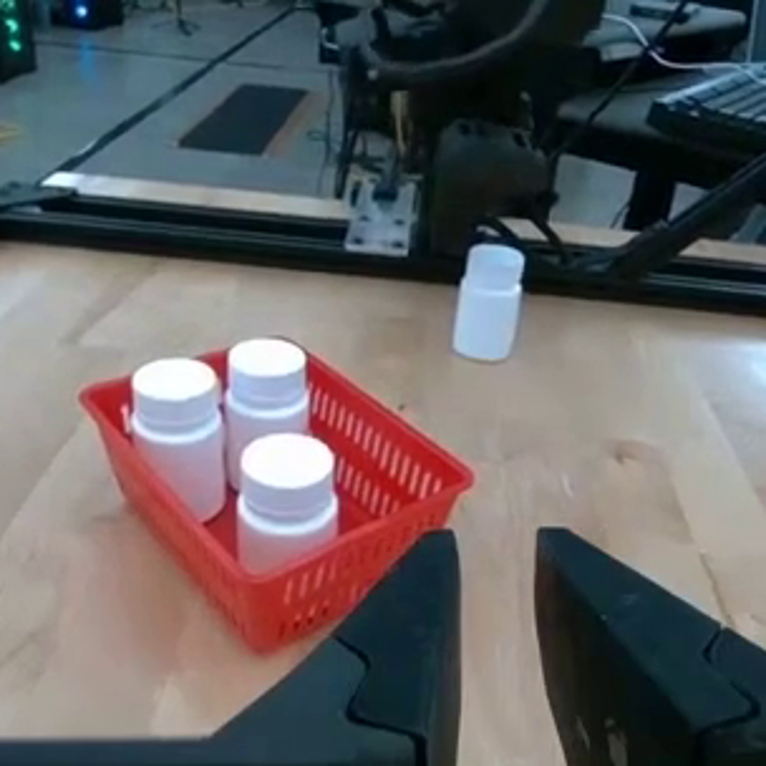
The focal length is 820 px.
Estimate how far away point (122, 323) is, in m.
0.555
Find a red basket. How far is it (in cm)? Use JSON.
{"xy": [404, 480], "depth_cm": 37.9}
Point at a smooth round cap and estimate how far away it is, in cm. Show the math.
Location: (265, 361)
Edges: (230, 371), (303, 371)
Span in pixels = 303 − 230 = 73 px
Actual span ≈ 3.3 cm
Depth = focal length × actual span / span in pixels = 820 × 3.3 / 73 = 37.1 cm
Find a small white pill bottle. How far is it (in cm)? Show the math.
Location: (175, 424)
Edges: (135, 441), (223, 438)
Span in pixels = √((223 − 135)² + (441 − 438)²) = 88 px
Actual span ≈ 3.8 cm
Depth = focal length × actual span / span in pixels = 820 × 3.8 / 88 = 35.4 cm
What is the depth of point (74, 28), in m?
5.050
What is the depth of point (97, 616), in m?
0.338
